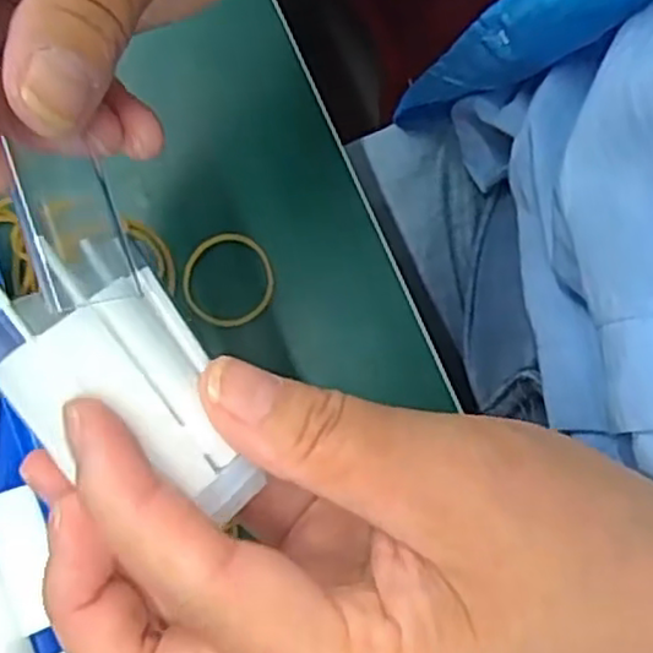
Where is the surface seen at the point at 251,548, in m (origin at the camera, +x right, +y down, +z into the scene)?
(-0.014, 0.042, 0.154)

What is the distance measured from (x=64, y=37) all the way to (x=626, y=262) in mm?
160

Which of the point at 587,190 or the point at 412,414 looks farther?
the point at 587,190

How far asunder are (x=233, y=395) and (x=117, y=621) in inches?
2.09

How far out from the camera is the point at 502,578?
0.505 feet

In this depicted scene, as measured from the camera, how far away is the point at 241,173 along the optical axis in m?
0.339

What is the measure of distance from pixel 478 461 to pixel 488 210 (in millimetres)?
261

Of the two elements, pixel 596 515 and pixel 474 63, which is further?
pixel 474 63

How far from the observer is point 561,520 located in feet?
0.520

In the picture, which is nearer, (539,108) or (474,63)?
(539,108)

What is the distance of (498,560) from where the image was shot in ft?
0.506

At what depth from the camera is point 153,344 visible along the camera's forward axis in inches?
6.69

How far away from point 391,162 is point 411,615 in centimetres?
33.8

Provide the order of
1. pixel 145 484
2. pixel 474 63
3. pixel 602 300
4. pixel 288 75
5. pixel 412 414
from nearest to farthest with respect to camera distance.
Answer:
pixel 145 484 < pixel 412 414 < pixel 602 300 < pixel 288 75 < pixel 474 63

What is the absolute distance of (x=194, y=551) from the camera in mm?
148

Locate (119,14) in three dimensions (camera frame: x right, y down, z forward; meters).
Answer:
(-0.042, -0.064, 0.165)

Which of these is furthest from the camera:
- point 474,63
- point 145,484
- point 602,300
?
point 474,63

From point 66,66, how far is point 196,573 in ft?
0.331

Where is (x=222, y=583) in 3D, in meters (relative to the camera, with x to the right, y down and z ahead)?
(-0.019, 0.046, 0.147)

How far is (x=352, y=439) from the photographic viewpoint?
16.5 cm

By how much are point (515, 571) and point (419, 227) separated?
0.953ft

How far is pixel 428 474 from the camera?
0.525 feet

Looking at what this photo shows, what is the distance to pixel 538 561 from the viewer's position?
0.509 feet
